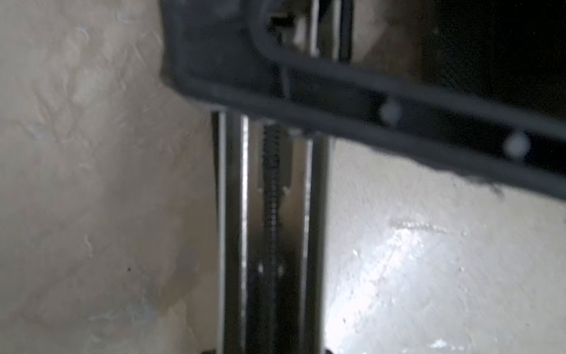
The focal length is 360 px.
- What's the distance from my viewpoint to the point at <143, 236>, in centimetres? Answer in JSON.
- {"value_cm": 11.0}
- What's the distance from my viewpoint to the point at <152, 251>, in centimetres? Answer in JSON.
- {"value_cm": 11.1}
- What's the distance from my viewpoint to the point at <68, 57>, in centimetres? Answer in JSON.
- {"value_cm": 10.0}
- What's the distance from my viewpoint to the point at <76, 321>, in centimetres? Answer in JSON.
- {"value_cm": 10.8}
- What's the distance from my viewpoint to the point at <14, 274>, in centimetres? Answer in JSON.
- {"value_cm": 10.3}
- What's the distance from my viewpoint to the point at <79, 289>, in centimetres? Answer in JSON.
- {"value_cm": 10.7}
